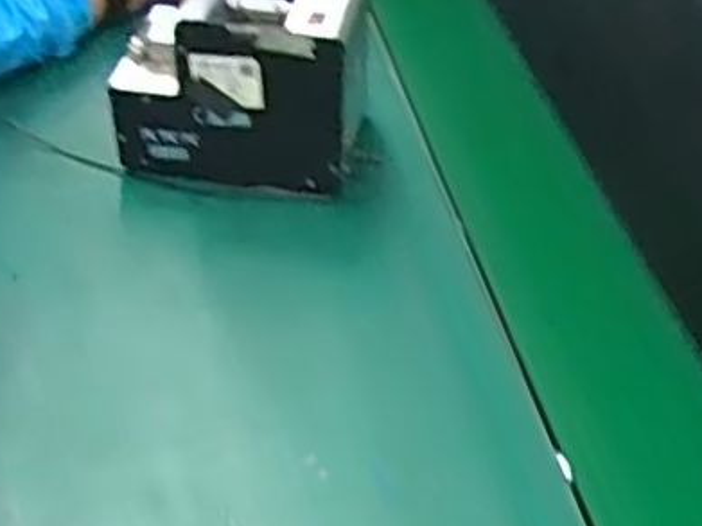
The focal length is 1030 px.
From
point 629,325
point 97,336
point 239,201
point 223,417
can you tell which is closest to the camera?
point 223,417

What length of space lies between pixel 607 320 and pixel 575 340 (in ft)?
0.219

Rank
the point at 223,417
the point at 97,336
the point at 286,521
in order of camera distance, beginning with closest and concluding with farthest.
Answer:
the point at 286,521 < the point at 223,417 < the point at 97,336

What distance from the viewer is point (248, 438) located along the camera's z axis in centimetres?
66.0

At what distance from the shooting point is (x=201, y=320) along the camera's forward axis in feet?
2.442

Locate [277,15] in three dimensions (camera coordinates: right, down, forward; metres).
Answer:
(-0.055, -0.186, 0.788)

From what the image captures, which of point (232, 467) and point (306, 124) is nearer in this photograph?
point (232, 467)

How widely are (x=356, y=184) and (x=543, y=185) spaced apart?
3.899ft

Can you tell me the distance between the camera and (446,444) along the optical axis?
25.34 inches

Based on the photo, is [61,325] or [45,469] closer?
[45,469]

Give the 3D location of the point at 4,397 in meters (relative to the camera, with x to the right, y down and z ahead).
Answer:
(-0.234, 0.092, 0.710)

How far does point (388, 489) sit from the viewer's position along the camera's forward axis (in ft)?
2.037

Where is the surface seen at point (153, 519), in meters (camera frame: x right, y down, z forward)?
(-0.118, 0.155, 0.621)

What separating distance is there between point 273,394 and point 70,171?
299 mm

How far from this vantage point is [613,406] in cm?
160.6

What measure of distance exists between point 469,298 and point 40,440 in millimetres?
302

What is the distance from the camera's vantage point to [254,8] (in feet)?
2.624

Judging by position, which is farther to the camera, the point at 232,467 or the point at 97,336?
the point at 97,336

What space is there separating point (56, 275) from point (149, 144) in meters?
0.132

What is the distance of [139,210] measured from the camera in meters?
0.837

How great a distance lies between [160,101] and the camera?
0.811 meters

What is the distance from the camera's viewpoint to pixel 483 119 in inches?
82.23

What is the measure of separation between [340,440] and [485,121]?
4.999ft
